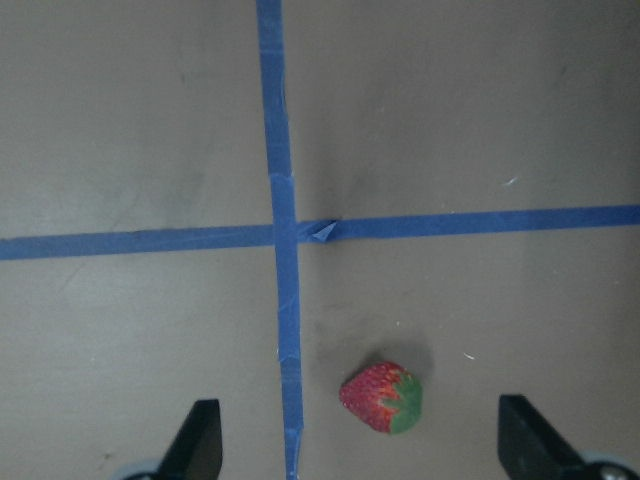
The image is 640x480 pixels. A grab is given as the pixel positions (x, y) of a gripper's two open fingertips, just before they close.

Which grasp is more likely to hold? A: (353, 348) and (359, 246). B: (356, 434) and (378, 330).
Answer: B

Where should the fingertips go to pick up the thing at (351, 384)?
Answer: [[306, 377], [453, 381]]

